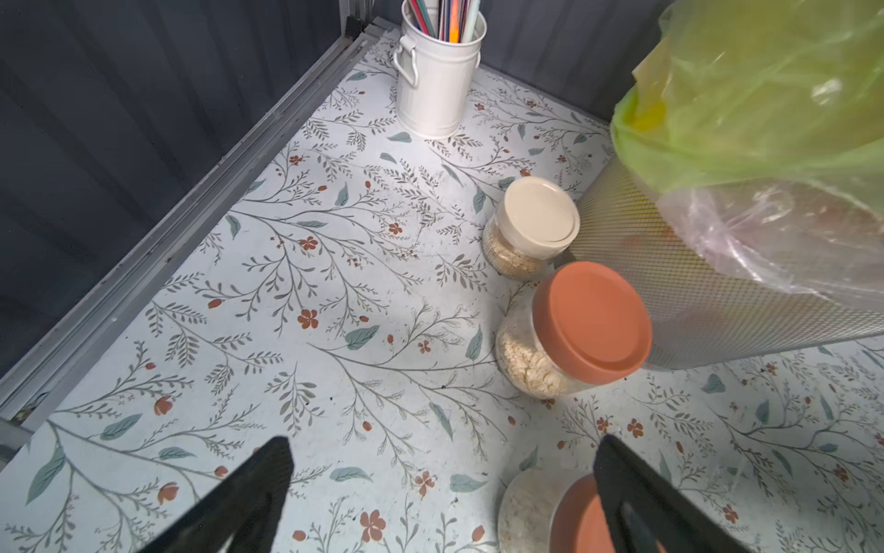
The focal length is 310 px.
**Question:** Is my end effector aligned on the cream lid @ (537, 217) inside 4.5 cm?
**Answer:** nope

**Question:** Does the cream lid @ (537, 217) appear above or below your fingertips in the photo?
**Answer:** above

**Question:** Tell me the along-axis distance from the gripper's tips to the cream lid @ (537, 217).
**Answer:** 22.4 cm

